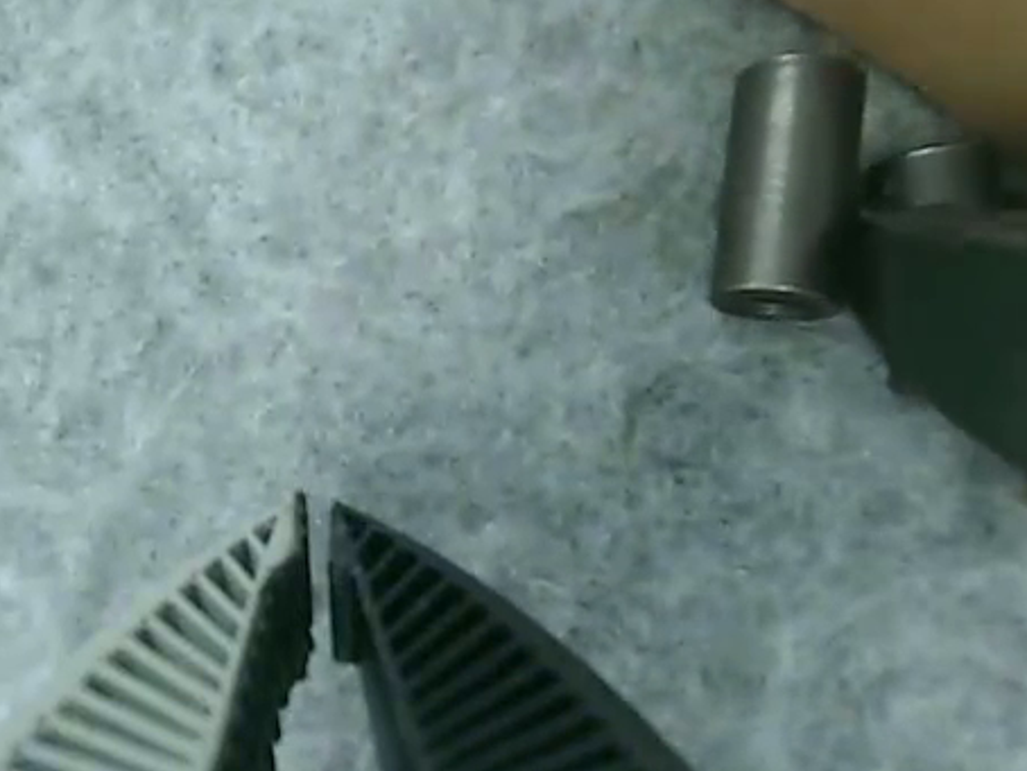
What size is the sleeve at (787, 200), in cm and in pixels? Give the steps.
True span ≈ 3.6 cm
Edges: (771, 318), (807, 56)
Apparent span = sqrt((807 - 771)^2 + (318 - 56)^2) = 264 px
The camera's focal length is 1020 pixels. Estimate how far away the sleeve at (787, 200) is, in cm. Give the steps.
Distance = focal length * true span / apparent span = 1020 * 3.6 / 264 = 13.9 cm
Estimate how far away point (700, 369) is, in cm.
15.1
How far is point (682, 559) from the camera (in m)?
0.149
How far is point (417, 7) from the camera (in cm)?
15.0
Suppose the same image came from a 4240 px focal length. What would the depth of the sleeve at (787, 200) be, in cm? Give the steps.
Distance = focal length * true span / apparent span = 4240 * 3.6 / 264 = 57.8 cm
